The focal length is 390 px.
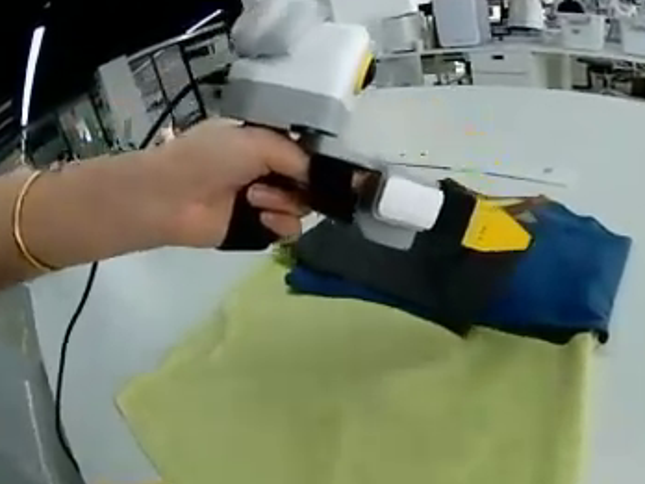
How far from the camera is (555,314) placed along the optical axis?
0.784 ft

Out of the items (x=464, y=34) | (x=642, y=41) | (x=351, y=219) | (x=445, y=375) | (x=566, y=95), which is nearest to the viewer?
(x=351, y=219)

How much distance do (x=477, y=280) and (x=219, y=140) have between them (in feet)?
0.539

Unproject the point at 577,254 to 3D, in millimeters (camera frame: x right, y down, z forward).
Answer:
(219, 4, 289)

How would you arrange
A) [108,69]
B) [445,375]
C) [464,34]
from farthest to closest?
[108,69]
[464,34]
[445,375]

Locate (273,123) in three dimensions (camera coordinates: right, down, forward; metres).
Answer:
(-0.025, -0.057, 0.181)

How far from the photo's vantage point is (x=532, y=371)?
0.215 metres

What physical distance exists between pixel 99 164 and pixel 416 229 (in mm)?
165

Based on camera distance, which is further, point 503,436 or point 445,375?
point 445,375

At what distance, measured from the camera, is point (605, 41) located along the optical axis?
1.697 m

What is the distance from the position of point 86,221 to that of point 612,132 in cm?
73.5

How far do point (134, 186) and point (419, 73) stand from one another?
3198 millimetres

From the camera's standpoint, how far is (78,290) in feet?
1.977

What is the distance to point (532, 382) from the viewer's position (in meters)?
0.208

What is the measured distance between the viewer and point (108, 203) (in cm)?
17.7

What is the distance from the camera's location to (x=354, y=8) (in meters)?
2.644

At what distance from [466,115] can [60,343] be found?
2.719ft

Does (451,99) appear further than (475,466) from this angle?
Yes

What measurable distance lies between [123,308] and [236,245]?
353 mm

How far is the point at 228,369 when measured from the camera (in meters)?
0.310

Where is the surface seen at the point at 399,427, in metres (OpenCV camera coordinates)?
(0.045, 0.113, 0.216)

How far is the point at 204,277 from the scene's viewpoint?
1.522 ft

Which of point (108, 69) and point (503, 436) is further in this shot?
point (108, 69)
